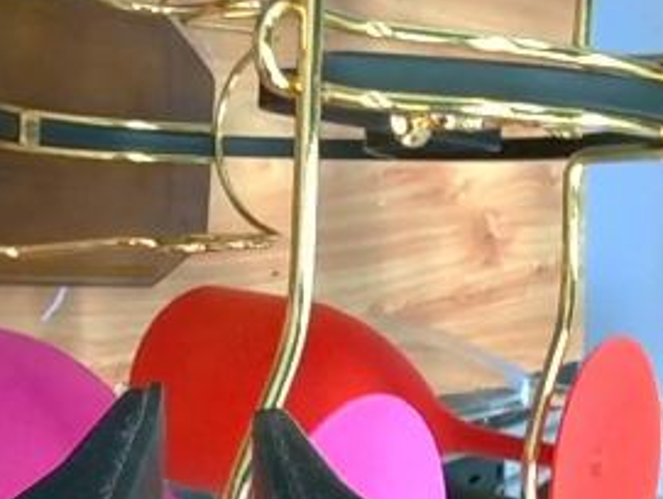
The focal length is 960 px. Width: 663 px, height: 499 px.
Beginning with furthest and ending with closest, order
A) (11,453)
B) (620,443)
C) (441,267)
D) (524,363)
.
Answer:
(524,363) > (441,267) > (620,443) > (11,453)

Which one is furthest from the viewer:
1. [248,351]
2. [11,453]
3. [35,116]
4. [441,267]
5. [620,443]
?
[441,267]

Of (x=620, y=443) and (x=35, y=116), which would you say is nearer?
(x=620, y=443)

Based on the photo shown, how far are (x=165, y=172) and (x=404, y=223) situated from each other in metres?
0.229

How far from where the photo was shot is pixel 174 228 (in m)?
0.495

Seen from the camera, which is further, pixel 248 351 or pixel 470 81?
pixel 248 351

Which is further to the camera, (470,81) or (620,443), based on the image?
(620,443)

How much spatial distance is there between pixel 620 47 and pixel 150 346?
674mm

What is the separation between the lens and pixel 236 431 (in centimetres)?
32.6

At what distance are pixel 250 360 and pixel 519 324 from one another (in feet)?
1.624

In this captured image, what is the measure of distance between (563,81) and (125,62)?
0.285 m

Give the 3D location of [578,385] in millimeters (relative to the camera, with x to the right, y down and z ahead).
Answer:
(66, 37, 267)

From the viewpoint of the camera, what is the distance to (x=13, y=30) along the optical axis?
0.415 meters

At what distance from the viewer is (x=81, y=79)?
445mm

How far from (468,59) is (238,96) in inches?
13.04

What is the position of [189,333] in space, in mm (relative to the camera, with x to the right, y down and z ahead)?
(-53, 31, 350)

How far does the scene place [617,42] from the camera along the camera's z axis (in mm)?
906

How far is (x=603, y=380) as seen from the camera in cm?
28.0

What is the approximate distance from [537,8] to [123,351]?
0.477 meters

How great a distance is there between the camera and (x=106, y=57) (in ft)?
1.497

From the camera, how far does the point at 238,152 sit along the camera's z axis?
506 millimetres

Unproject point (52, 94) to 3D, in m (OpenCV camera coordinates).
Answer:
(-0.129, -0.072, 0.431)

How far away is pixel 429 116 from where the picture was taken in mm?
219
